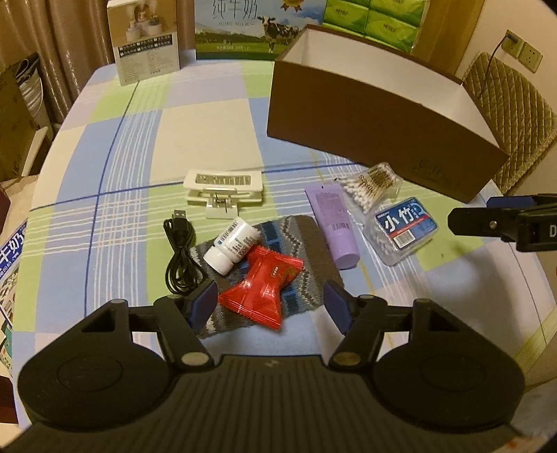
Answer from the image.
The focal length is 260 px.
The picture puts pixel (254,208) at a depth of 29.0 centimeters.
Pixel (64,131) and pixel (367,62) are 58.4 centimeters apart.
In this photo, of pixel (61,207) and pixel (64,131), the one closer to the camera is pixel (61,207).
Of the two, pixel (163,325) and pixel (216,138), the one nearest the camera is pixel (163,325).
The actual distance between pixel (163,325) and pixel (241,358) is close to 3.2 centimeters.
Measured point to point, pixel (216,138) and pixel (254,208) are 12.9 centimeters apart.
